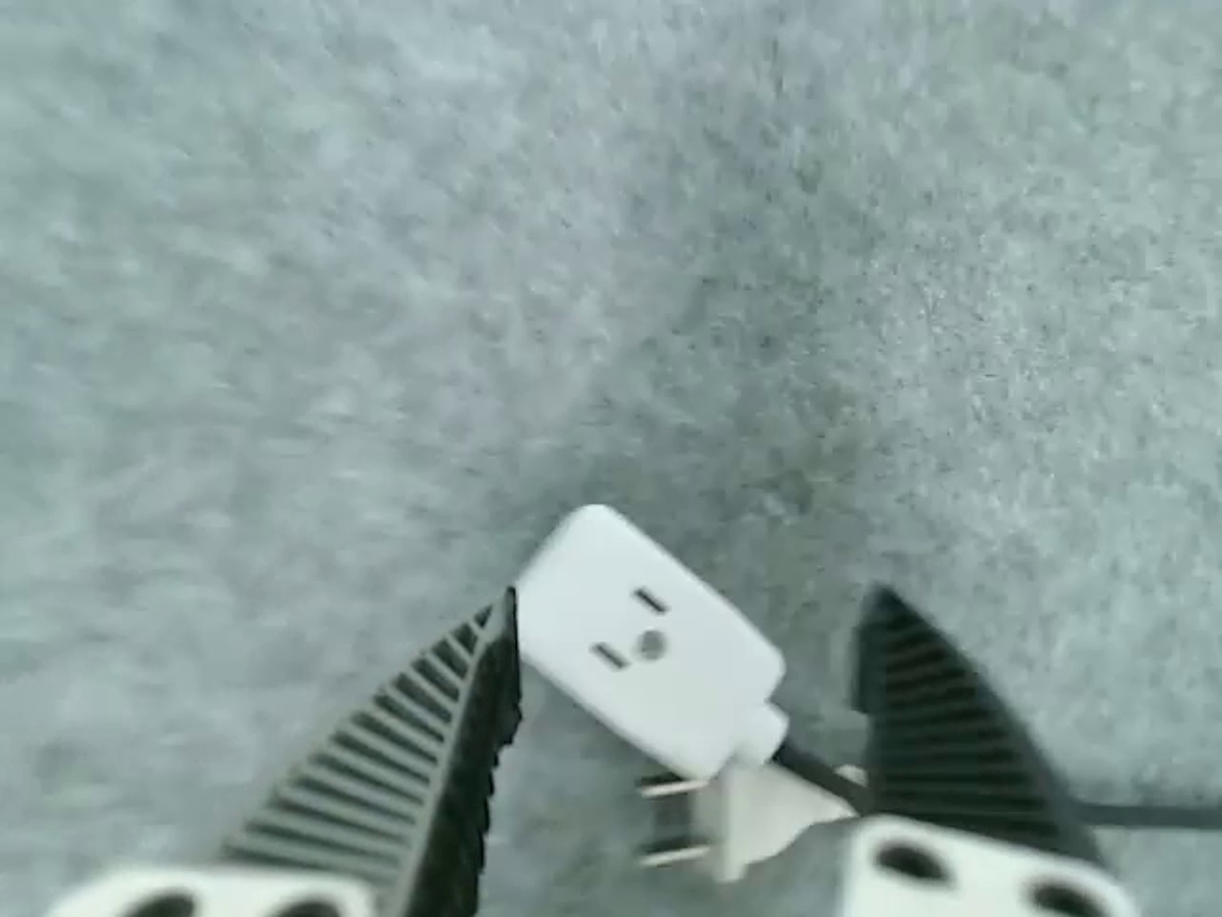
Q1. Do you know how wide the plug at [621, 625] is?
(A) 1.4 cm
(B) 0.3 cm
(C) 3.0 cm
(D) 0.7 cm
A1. C

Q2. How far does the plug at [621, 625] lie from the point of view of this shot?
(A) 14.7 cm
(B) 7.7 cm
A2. A

